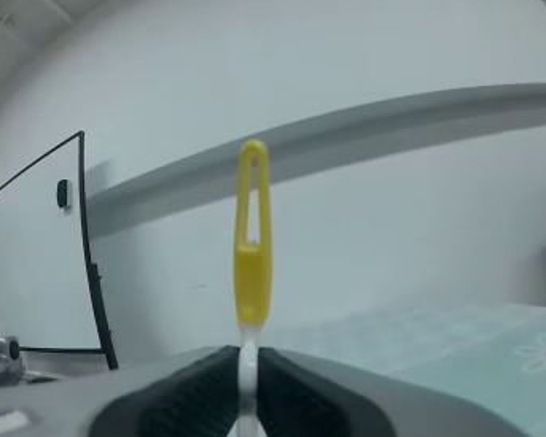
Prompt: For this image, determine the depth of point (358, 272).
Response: 91.5 centimetres

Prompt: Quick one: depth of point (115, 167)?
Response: 93.7 centimetres

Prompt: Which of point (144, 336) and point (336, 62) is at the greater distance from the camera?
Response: point (144, 336)

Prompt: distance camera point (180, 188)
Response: 105.5 centimetres

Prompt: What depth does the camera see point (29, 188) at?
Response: 83.9 centimetres

